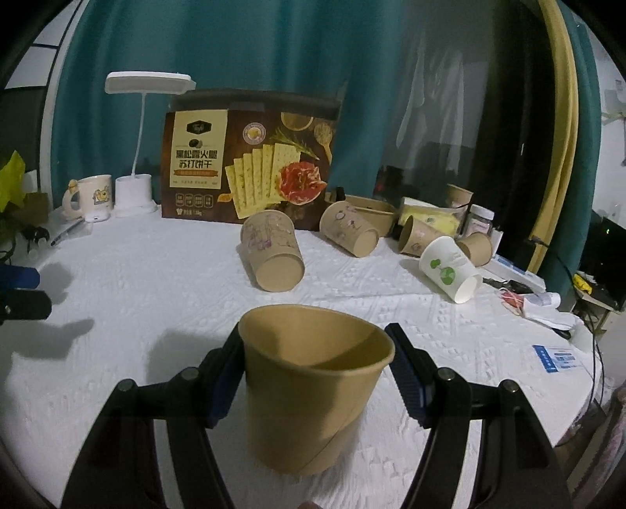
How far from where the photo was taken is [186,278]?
0.256 metres

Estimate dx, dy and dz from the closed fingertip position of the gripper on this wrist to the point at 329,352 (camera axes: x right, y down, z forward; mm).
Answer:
(6, 15, 1)

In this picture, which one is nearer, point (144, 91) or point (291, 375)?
point (291, 375)

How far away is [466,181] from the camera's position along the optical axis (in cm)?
102.6

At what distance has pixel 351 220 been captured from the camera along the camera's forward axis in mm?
376

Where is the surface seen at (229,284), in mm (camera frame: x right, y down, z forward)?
(-100, 26, 262)

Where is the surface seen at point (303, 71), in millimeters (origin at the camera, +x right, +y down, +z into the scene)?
(-31, -442, 429)

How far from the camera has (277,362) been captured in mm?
74

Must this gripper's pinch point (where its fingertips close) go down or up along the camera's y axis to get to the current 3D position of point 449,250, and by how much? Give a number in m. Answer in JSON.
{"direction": "up", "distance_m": 0.053}

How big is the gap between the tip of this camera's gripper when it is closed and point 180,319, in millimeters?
147

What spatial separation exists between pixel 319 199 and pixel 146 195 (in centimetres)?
39.5

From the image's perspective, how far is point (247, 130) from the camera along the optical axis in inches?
14.29

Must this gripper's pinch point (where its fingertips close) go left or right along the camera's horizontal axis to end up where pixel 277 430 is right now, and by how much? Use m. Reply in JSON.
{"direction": "left", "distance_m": 0.017}

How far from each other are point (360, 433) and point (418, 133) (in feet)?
4.451

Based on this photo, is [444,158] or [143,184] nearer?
[143,184]

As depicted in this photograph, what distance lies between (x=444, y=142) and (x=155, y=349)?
4.939 ft

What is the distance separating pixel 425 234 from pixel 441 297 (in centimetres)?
13.2

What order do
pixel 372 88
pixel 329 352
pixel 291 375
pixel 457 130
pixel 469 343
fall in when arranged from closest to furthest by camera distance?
pixel 291 375 → pixel 329 352 → pixel 469 343 → pixel 372 88 → pixel 457 130

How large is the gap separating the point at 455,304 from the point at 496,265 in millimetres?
222

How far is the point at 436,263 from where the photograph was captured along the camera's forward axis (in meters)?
0.312

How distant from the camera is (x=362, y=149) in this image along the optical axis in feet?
1.609

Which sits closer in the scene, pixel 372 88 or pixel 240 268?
pixel 240 268

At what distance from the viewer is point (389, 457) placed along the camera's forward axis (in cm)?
11.3

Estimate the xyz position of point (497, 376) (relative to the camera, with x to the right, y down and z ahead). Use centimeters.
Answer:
(19.0, 11.9, 17.6)

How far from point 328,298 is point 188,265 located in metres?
0.183

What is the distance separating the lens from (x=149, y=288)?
0.223 meters

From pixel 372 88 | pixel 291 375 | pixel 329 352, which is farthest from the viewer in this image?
pixel 372 88
